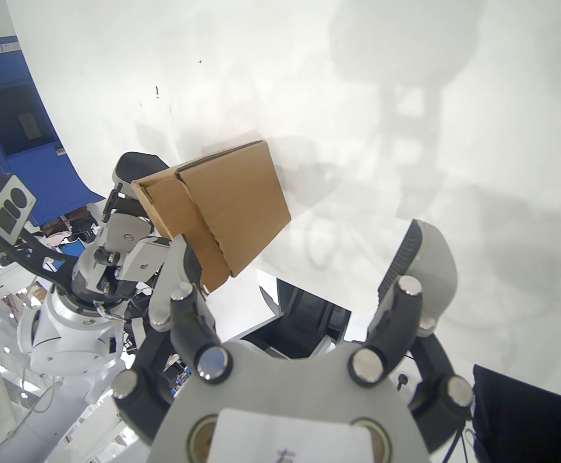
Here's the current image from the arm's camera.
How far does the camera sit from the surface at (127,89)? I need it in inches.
9.1

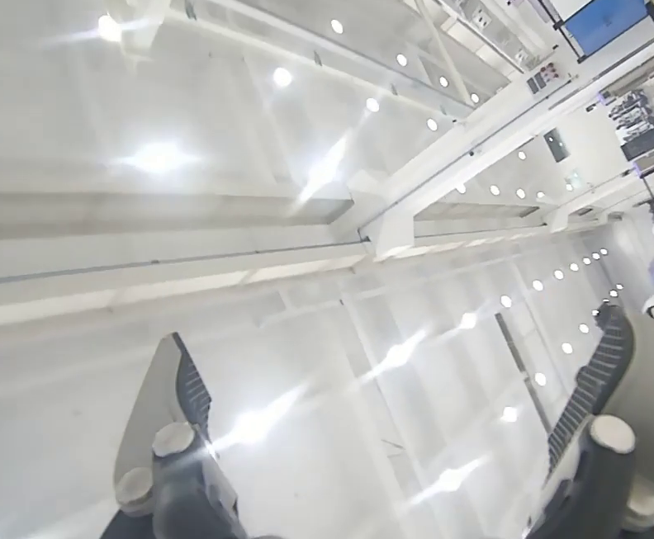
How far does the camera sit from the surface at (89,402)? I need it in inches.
116.9

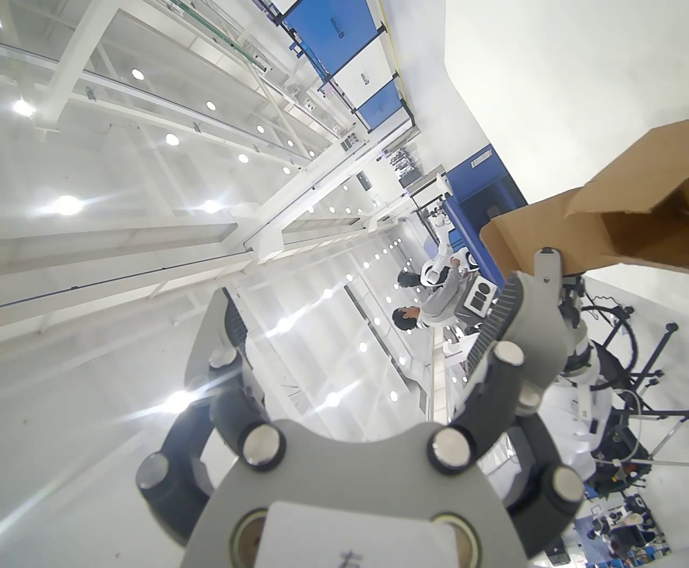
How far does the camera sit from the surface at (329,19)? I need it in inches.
125.5

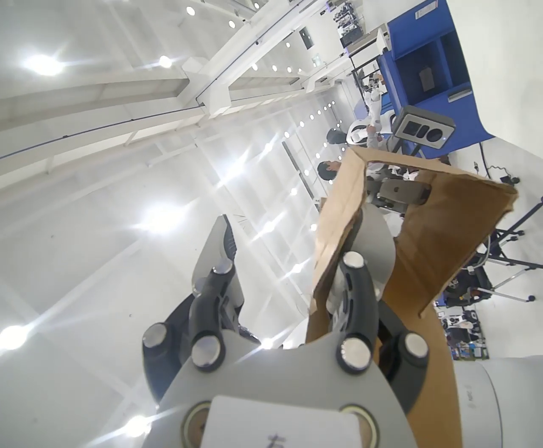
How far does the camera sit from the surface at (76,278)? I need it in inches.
91.7

